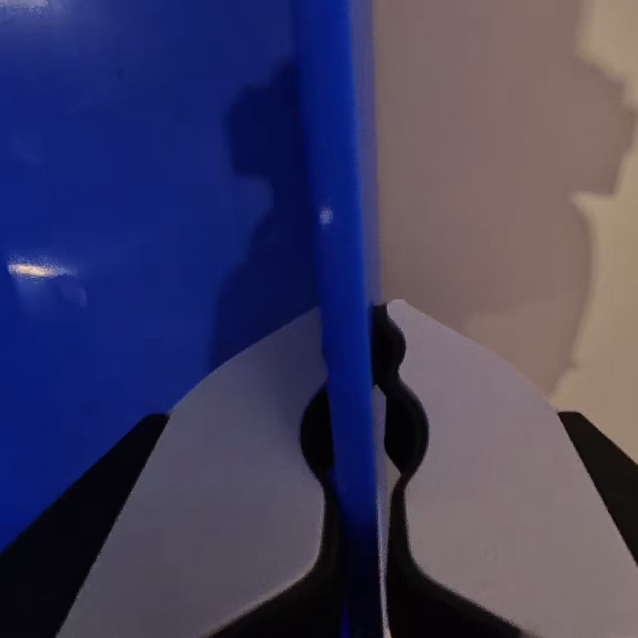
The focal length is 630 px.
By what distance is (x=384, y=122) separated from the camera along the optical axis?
0.513 ft

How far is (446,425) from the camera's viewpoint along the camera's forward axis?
92 mm

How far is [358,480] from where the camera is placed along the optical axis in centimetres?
8.7

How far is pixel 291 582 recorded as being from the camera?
0.070 meters

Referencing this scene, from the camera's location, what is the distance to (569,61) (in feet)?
0.460

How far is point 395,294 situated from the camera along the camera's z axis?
177mm

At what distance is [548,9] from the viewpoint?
0.449ft
